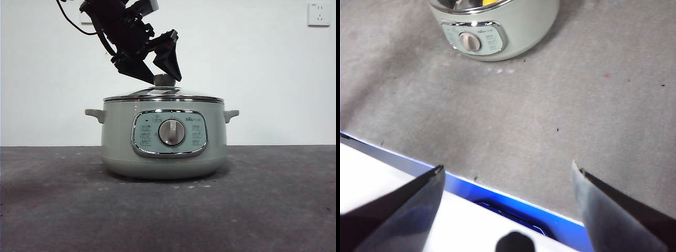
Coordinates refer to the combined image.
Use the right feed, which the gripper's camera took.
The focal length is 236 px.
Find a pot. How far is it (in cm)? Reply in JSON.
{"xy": [513, 27], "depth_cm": 40.0}
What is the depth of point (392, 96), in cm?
51.2
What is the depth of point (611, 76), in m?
0.42
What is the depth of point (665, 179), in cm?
33.4
